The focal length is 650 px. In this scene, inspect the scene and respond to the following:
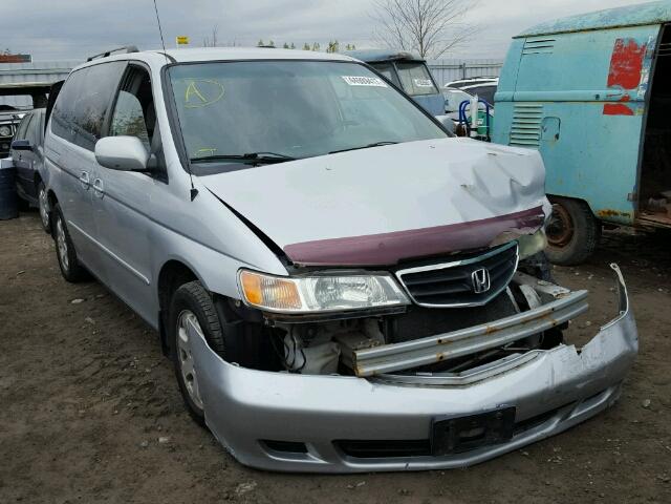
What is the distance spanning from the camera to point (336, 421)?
7.86 ft

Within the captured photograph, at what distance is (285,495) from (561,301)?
140cm

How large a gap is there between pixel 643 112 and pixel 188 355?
3854 millimetres

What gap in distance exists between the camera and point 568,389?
8.65 feet

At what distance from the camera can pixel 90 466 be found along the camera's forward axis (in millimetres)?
2951

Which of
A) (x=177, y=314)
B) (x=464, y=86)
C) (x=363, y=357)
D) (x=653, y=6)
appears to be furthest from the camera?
(x=464, y=86)

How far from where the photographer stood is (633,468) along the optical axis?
271 cm

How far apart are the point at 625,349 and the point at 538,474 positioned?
682 millimetres

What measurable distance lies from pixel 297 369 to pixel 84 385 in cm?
180

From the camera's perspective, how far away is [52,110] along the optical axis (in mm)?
5750

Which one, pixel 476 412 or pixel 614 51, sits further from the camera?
pixel 614 51

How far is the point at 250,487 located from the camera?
8.83 feet

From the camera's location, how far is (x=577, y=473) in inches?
106

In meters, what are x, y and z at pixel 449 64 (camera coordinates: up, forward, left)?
(6.40, 22.25, -3.89)

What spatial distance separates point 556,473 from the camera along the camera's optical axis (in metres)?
2.69

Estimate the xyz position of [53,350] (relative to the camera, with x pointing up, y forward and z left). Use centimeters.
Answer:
(-66, 439, 190)

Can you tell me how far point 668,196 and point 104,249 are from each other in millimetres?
4600

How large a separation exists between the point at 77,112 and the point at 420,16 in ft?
71.5

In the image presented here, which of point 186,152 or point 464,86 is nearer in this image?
point 186,152

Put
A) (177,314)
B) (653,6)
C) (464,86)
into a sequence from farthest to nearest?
(464,86) → (653,6) → (177,314)

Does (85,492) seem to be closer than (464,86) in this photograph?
Yes

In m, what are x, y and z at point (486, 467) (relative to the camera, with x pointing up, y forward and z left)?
(-0.91, 2.74, -0.64)

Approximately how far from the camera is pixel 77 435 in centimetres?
324
